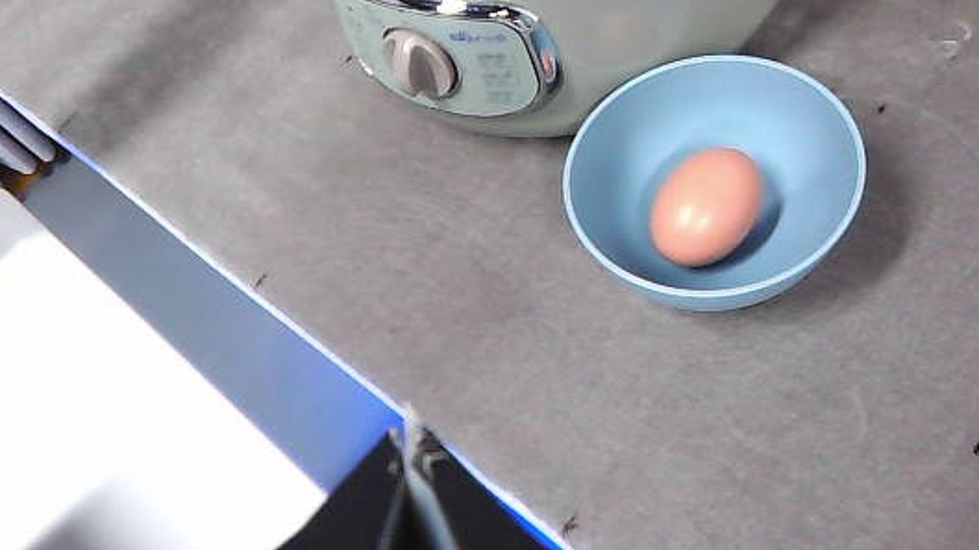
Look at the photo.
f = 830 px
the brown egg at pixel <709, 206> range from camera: 36cm
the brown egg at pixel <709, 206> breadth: 4cm
